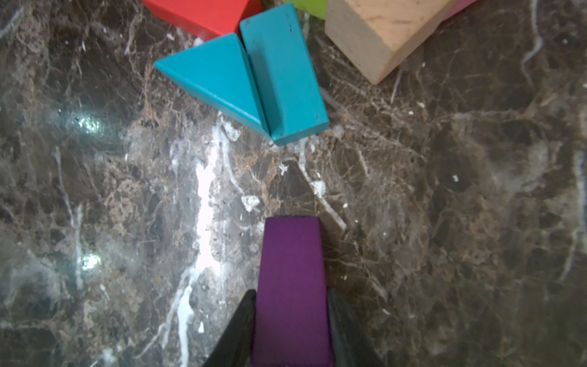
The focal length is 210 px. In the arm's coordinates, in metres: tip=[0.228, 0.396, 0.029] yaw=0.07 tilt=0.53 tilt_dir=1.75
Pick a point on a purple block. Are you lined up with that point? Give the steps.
Purple block: at (291, 254)
Going straight down, the gripper lands at: (293, 299)
Gap right in the picture ≈ -0.001 m
Gap up in the picture ≈ 0.021 m
Picture right, in the arm's axes = (cos(yaw), sin(yaw)) = (cos(0.07), sin(0.07)) = (0.998, 0.070)
Picture up, in the arm's axes = (-sin(yaw), cos(yaw)) = (-0.070, 0.998)
Move = gap right × picture right + gap up × picture up = -0.001 × (0.998, 0.070) + 0.021 × (-0.070, 0.998) = (-0.002, 0.021) m
Target = tip + move = (0.228, 0.396) + (-0.002, 0.021) = (0.226, 0.417) m
Length of the move = √((-0.002)² + 0.021²) = 0.021 m
Lined up (within 0.02 m)? 0.021 ≥ 0.02, so no
